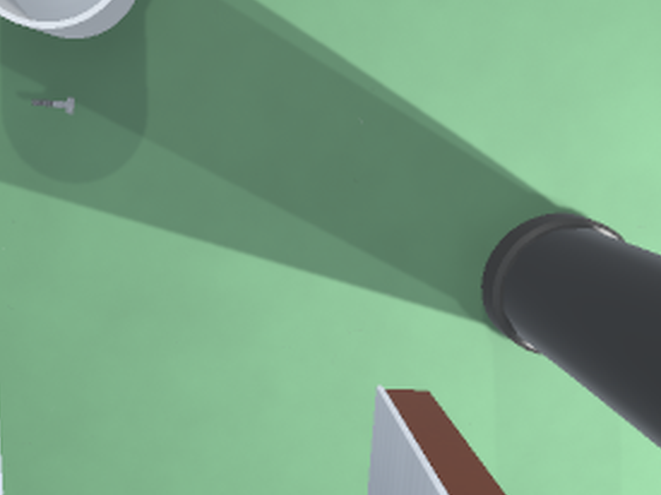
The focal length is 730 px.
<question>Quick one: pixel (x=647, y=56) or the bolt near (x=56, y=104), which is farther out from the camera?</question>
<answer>pixel (x=647, y=56)</answer>
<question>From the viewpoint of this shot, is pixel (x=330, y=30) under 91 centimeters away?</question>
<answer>yes</answer>
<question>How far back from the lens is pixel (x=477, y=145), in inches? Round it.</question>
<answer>~19 inches</answer>
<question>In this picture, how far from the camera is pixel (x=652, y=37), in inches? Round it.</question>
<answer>~19 inches</answer>
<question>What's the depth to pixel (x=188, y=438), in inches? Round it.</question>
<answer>~19 inches</answer>
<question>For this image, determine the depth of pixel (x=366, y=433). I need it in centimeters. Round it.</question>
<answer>~51 centimeters</answer>
